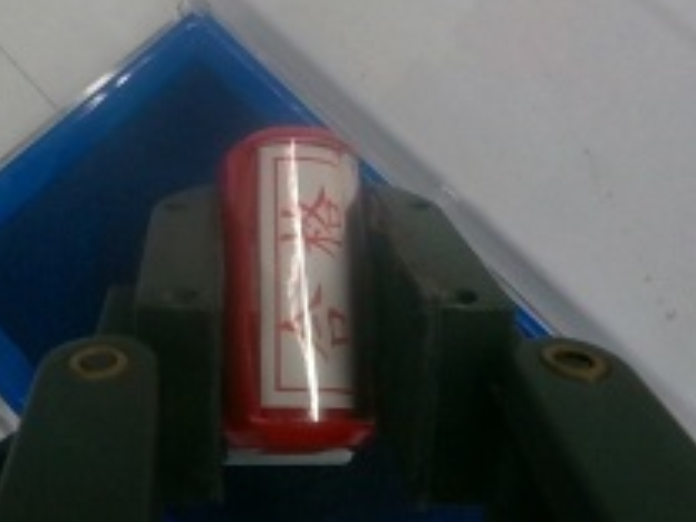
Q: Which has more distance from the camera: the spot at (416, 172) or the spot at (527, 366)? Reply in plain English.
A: The spot at (416, 172) sits farther back.
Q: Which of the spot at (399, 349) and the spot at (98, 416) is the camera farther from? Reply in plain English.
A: My answer is the spot at (399, 349).
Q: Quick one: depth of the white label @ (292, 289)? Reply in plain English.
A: Its depth is about 0.095 m.
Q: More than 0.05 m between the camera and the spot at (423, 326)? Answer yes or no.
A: yes
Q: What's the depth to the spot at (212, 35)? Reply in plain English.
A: Looks like 0.147 m.
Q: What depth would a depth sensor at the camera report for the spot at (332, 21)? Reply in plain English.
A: Maybe 0.174 m.
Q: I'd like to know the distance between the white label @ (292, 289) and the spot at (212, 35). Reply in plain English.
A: Somewhere around 0.076 m.
